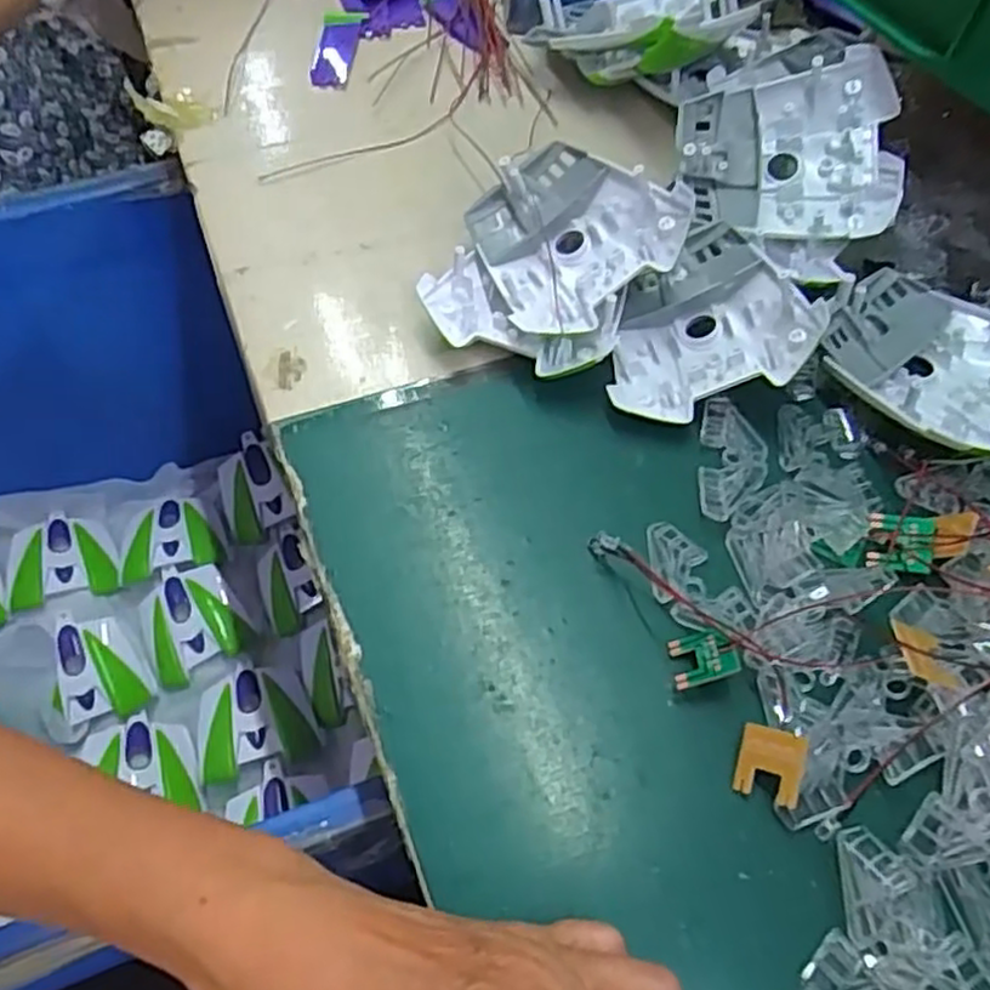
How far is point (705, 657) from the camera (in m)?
0.334
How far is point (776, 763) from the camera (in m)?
0.312
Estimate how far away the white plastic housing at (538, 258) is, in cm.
43.4
